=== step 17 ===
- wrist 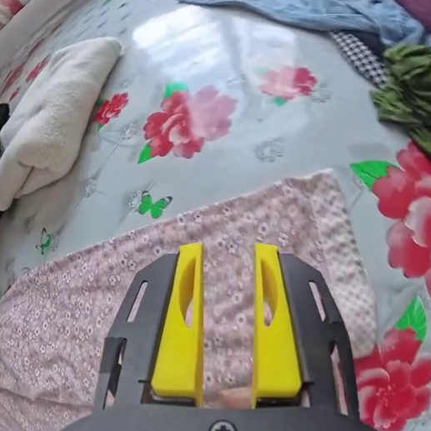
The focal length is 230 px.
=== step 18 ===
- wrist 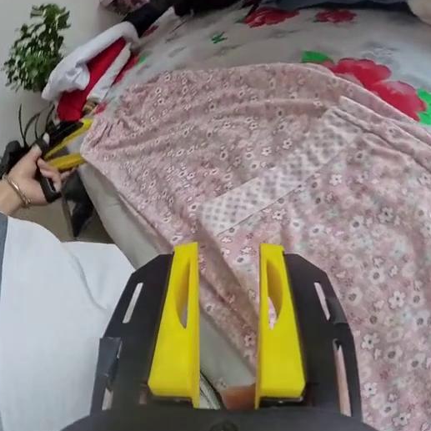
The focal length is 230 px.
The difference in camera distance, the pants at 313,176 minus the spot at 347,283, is 63 millimeters.
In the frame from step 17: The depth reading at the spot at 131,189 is 349 millimeters.
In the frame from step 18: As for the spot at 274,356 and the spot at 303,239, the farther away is the spot at 303,239.
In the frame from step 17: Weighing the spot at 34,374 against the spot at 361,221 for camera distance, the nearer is the spot at 361,221.
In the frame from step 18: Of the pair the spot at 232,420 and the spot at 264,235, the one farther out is the spot at 264,235.
